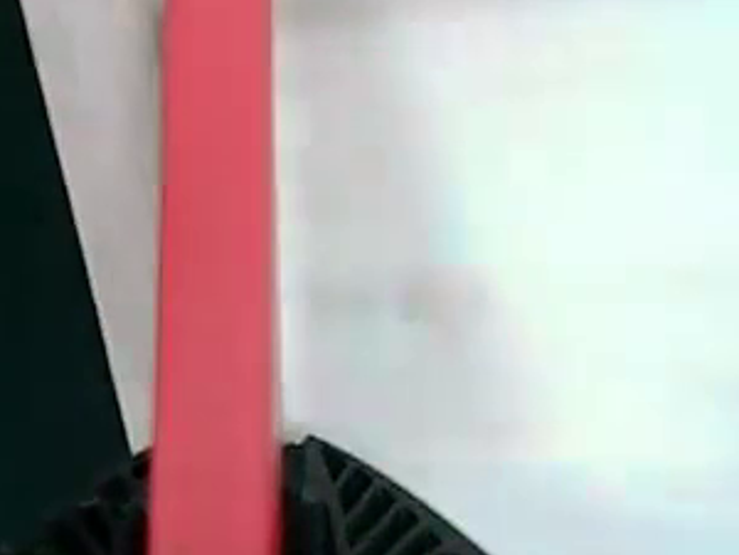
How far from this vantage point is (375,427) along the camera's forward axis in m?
0.140

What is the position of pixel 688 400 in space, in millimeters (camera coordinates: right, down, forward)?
(39, 15, 138)

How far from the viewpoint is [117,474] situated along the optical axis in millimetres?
116

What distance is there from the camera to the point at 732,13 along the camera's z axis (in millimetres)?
115

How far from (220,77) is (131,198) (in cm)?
2.1

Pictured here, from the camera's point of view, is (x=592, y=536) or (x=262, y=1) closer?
(x=262, y=1)

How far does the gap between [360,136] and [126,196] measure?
27 mm

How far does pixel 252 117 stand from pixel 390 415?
0.047m

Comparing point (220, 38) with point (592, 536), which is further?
point (592, 536)

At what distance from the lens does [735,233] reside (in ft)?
0.417

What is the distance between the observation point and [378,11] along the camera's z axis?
0.116 metres

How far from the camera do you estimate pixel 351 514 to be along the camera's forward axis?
113 millimetres

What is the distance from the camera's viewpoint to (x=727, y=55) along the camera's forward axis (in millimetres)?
118

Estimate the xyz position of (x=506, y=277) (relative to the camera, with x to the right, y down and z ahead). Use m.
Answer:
(0.016, 0.000, 0.130)

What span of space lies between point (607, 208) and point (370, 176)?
1.04 inches

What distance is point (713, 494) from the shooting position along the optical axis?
145 millimetres

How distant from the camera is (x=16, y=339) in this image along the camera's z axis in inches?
5.33

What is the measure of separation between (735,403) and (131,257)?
74mm

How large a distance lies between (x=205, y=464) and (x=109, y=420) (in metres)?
0.044

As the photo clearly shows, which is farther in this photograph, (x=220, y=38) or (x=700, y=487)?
(x=700, y=487)

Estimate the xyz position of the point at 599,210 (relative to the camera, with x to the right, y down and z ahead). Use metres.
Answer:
(0.025, -0.007, 0.126)
